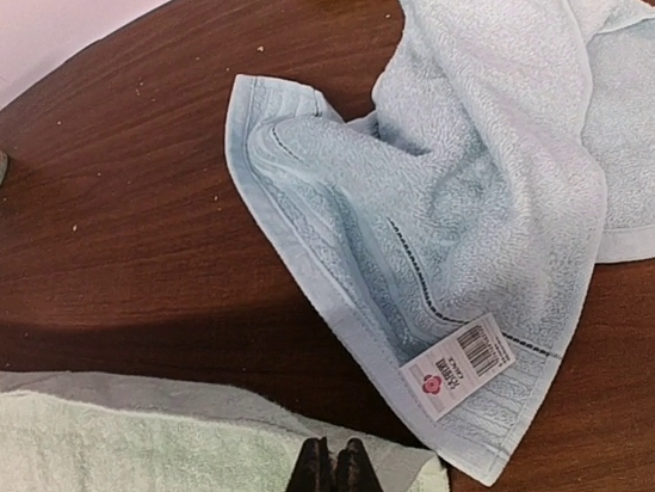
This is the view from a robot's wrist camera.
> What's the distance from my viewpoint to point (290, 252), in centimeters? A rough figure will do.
21 cm.
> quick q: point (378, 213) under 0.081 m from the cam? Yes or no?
No.
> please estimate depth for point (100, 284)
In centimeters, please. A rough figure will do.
28 cm.
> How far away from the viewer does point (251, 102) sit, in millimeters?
254 mm.
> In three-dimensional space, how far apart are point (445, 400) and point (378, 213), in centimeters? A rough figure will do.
9 cm.
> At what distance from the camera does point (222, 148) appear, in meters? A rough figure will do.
0.28 m.
